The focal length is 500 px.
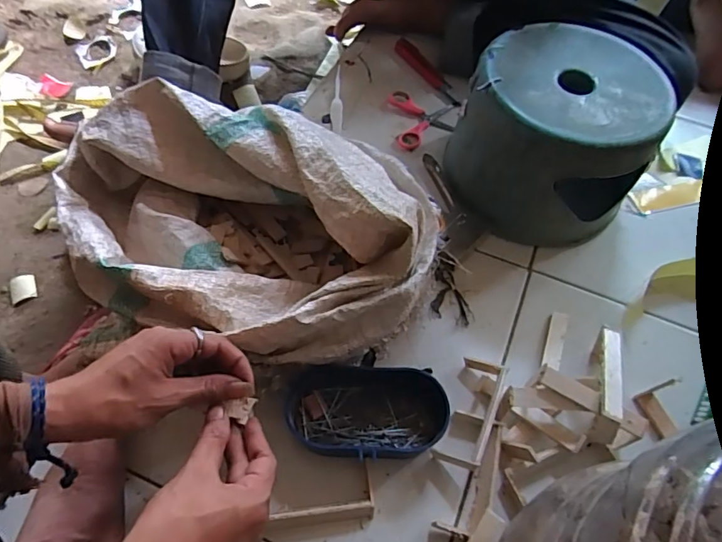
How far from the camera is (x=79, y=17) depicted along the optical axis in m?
1.045

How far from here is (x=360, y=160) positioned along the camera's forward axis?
0.534 m

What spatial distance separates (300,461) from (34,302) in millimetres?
478

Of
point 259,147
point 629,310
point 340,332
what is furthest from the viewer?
point 629,310

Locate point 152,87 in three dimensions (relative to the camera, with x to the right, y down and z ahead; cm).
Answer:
(-23.6, -20.8, 56.4)

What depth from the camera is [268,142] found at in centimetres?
55.5

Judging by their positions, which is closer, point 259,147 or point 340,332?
point 340,332

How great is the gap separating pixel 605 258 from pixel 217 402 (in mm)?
499

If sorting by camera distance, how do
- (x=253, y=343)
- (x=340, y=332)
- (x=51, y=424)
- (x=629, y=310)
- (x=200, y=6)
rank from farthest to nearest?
(x=200, y=6), (x=629, y=310), (x=340, y=332), (x=253, y=343), (x=51, y=424)

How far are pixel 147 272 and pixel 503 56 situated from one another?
18.43 inches

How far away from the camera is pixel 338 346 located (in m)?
0.489

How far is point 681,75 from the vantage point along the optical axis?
70.5 centimetres

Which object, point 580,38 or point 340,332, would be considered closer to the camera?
point 340,332

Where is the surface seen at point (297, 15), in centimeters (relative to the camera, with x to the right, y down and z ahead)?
(-13.5, -54.3, 106.2)

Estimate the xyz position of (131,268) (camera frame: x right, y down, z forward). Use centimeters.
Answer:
(-21.2, -0.2, 46.0)

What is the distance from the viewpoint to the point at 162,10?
75.5 cm

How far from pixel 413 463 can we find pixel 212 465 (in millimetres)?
222

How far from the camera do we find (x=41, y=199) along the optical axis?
0.840 meters

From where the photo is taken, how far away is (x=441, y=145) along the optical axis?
74.5 centimetres

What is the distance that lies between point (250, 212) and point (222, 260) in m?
0.137

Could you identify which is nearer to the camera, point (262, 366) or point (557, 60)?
point (262, 366)

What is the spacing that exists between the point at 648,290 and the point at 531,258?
141 millimetres

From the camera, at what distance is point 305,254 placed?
2.014 ft
